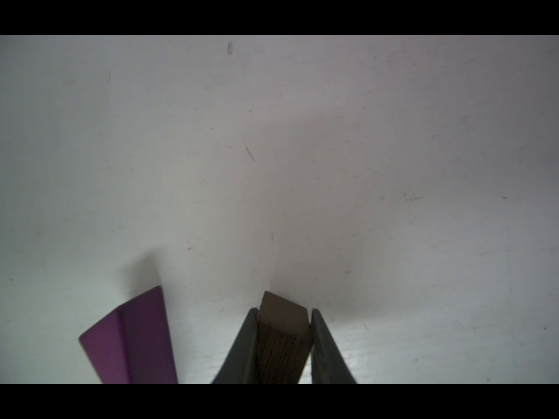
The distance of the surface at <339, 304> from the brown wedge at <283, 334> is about forty-nine millimetres.
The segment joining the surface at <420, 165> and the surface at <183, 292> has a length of one hundred fifty-six millimetres.
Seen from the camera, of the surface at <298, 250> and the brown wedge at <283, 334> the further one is the surface at <298, 250>.
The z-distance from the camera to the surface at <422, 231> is one hundred nine millimetres.
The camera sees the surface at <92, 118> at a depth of one hundred twenty-eight millimetres.
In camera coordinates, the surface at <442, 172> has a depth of one hundred nine millimetres.
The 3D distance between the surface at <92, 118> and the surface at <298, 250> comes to one hundred fifty-five millimetres.
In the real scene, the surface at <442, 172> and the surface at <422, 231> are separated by thirty-three millimetres, point to point.
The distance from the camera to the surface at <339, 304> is one hundred thirteen millimetres.
